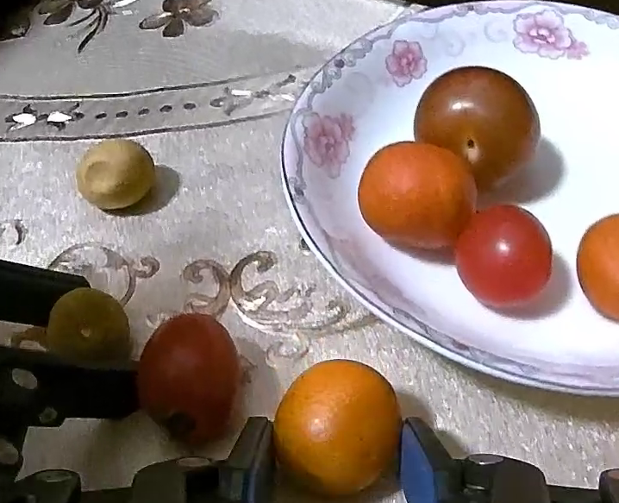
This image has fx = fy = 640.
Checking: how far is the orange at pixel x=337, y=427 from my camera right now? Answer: 129 mm
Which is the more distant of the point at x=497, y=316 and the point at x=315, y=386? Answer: the point at x=497, y=316
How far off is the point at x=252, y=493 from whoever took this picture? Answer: 101 mm
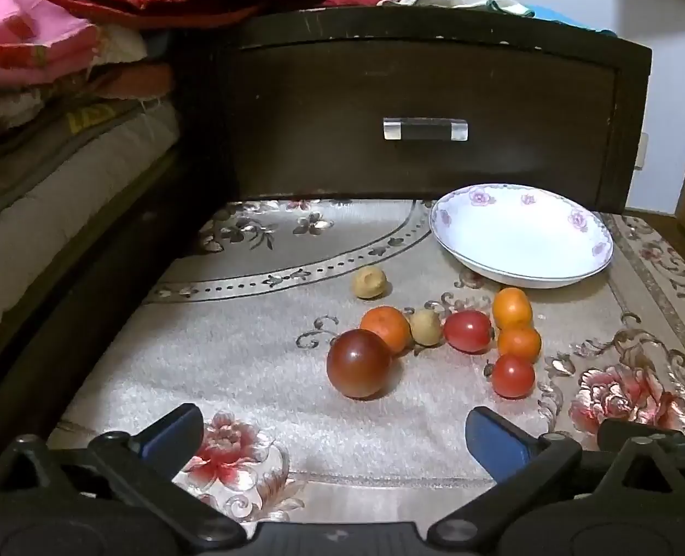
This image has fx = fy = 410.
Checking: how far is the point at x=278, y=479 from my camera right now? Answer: 200 mm
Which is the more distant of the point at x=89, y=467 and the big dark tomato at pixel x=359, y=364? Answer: the big dark tomato at pixel x=359, y=364
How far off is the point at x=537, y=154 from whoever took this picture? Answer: 412 mm
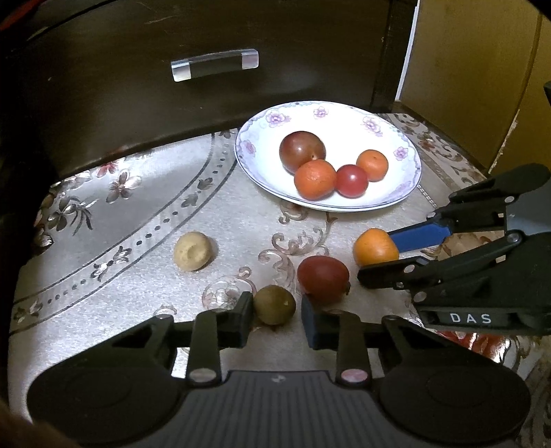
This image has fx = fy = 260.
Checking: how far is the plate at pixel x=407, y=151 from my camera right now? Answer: 232 mm
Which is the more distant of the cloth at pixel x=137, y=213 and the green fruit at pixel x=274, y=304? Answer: the cloth
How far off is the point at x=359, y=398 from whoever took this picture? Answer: 47 mm
